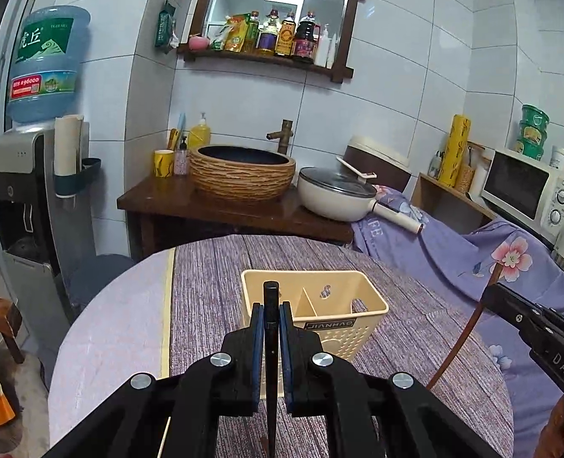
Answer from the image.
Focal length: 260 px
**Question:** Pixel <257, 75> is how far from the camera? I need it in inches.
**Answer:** 39

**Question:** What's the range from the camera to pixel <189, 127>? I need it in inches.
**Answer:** 42

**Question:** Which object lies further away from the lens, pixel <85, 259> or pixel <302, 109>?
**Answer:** pixel <302, 109>

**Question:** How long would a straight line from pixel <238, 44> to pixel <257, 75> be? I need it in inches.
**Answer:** 7

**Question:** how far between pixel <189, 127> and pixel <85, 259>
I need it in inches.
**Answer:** 29

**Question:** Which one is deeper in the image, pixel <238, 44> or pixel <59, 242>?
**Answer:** pixel <238, 44>

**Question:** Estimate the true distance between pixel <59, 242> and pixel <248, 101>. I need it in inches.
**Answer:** 37

